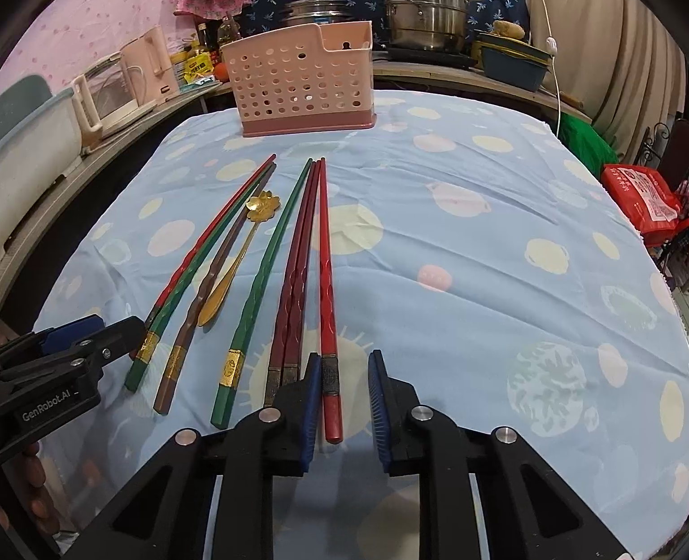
Q: Tell me the distance between the camera and the spot at pixel [293, 101].
A: about 11.4 inches
Q: I'd like the distance from the camera to the bright red chopstick at pixel [325, 279].
A: about 6.1 inches
Q: Guess how far the spot at pixel [225, 375] is from the lens.
A: about 4.7 inches
Q: How far do you reckon the bright red chopstick at pixel [325, 279] is from the spot at pixel [123, 216]?
A: about 11.2 inches
Q: Need depth of the spot at pixel [220, 284] from the camera.
A: about 6.4 inches
Q: what's the gap in depth from the spot at pixel [407, 242] to the spot at pixel [123, 216]
A: about 3.1 inches
Q: Please report the distance between the lens and the spot at pixel [136, 355].
A: about 5.1 inches
